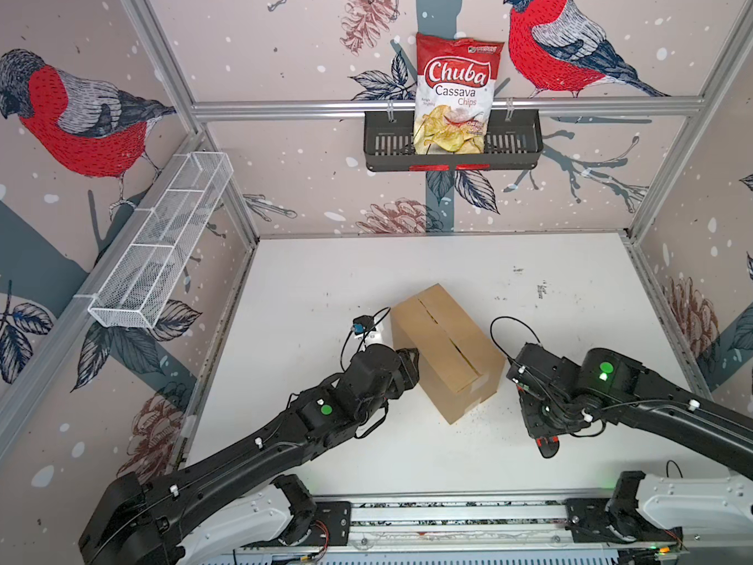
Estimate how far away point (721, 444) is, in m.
0.434
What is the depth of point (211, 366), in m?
1.018
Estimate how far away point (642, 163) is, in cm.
108.5
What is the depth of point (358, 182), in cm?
113.9
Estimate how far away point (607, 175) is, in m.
1.131
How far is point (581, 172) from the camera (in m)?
1.128
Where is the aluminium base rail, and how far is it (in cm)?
(383, 539), 73.2 cm
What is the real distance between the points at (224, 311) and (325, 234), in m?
0.364
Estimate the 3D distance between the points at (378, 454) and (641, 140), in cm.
100.1
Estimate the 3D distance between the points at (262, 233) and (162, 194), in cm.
45.7
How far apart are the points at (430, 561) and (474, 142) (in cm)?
83.4
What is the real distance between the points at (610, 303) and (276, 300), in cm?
89.9
